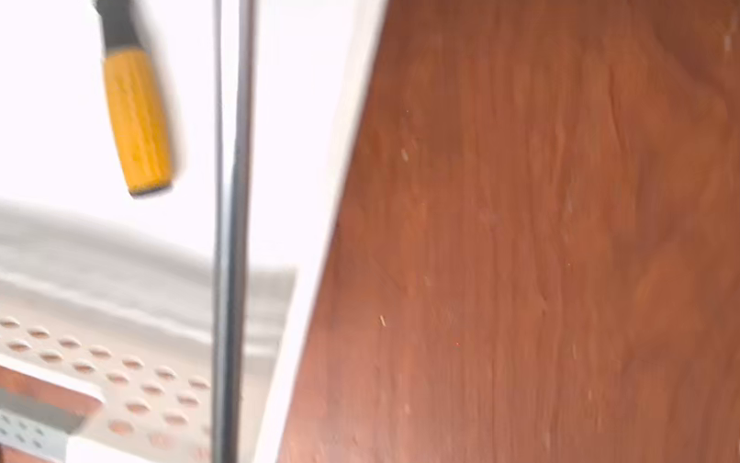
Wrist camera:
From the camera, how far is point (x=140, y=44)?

0.239 meters.

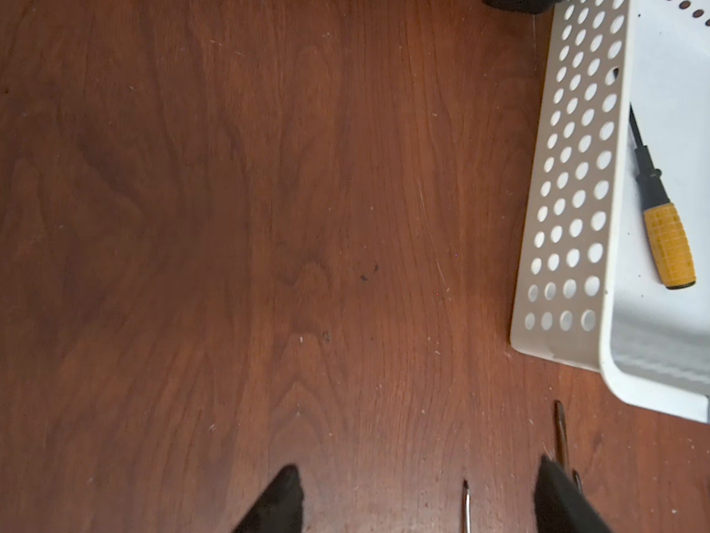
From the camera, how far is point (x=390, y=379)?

0.224 meters.

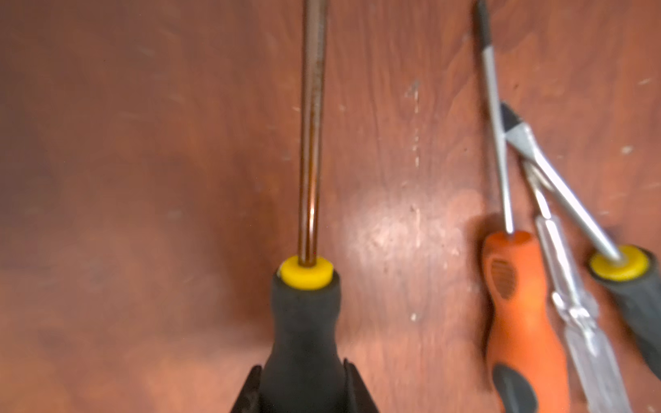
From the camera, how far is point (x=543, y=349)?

0.110 meters.

